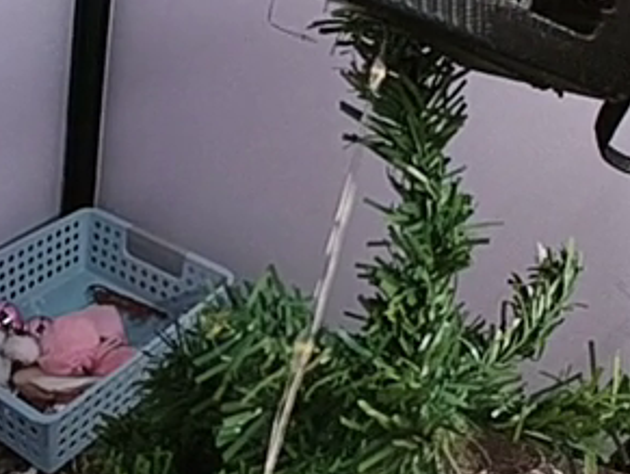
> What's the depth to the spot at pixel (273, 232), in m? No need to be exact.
0.84 m
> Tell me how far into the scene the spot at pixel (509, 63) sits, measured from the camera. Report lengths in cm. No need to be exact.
14 cm
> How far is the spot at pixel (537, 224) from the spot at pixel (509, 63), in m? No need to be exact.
0.64 m
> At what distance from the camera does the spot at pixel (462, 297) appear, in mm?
805 mm
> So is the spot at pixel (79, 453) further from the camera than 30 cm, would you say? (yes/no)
Yes
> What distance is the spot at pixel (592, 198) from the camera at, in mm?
714 mm
